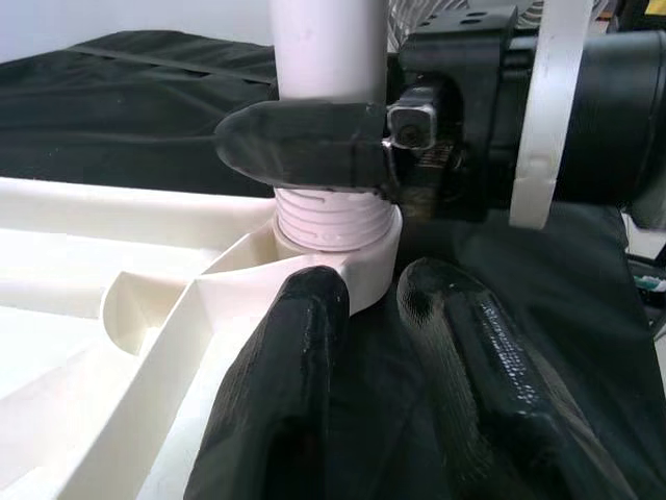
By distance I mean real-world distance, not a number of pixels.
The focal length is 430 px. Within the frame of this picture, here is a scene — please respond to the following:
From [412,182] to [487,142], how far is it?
22 millimetres

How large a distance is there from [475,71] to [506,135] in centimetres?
1.7

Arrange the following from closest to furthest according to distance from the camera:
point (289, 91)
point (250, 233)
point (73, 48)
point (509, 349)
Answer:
point (509, 349), point (289, 91), point (250, 233), point (73, 48)

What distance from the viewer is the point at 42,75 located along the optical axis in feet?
1.476

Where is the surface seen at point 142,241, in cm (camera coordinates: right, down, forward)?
(-9.3, -0.6, 20.7)

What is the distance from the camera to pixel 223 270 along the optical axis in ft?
0.538

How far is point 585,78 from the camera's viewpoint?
0.093 metres

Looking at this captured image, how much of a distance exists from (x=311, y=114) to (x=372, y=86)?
27 millimetres

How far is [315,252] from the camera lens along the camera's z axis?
15.6 centimetres

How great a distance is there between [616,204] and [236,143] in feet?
0.344

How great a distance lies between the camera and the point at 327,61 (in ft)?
0.394

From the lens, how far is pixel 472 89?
0.100 m

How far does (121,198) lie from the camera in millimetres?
197

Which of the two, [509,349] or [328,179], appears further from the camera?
[328,179]

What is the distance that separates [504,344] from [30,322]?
0.195 meters

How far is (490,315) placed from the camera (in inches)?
2.74

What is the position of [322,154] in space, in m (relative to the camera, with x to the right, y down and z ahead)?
(-0.002, -0.026, 0.112)

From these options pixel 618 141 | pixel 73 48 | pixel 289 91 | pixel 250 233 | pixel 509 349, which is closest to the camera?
pixel 509 349

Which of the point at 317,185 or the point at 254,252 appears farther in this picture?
the point at 254,252

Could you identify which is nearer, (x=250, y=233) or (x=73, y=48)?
(x=250, y=233)

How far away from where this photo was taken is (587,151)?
9.7cm

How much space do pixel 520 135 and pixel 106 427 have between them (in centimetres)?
12.6

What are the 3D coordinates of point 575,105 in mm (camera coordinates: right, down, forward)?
(57, -34, 95)
